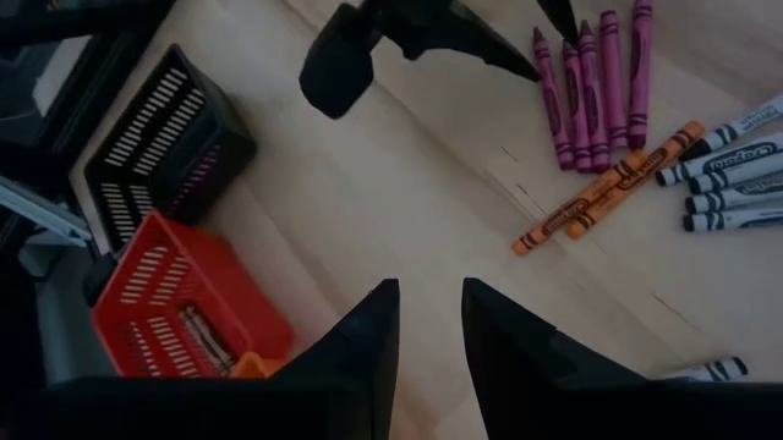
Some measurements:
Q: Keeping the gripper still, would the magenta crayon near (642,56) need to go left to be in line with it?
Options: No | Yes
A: Yes
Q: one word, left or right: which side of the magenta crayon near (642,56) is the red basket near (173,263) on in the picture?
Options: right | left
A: left
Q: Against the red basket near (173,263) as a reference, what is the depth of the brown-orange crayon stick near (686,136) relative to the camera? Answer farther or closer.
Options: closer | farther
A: closer
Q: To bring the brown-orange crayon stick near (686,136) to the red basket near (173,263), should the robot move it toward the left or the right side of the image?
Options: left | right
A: left
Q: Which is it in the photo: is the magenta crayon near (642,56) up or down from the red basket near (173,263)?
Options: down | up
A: up
